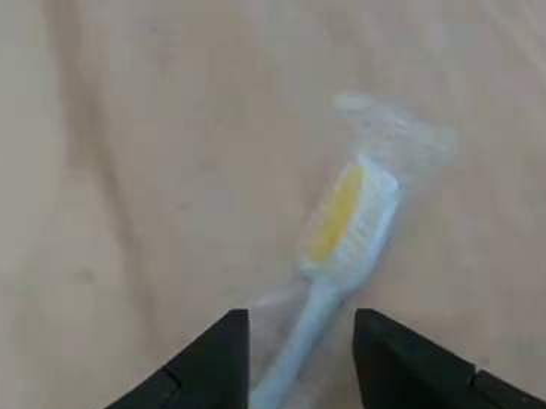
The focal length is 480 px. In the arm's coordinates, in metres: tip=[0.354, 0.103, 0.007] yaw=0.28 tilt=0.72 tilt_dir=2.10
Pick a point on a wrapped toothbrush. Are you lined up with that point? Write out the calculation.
Wrapped toothbrush: at (334, 258)
Spot straight below the gripper: (306, 334)
Error right in the image ≈ 0.008 m
Error up in the image ≈ 0.020 m
Image right, in the arm's axes = (cos(yaw), sin(yaw)) = (cos(0.28), sin(0.28)) = (0.961, 0.276)
Image up, in the arm's axes = (-sin(yaw), cos(yaw)) = (-0.276, 0.961)
Move = error right · image right + error up · image up = 0.008 · (0.961, 0.276) + 0.020 · (-0.276, 0.961) = (0.002, 0.021) m
Target = tip + move = (0.354, 0.103) + (0.002, 0.021) = (0.356, 0.124) m
Length of the move = √(0.002² + 0.021²) = 0.021 m
Lined up (within 0.02 m)? 0.021 ≥ 0.02, so no
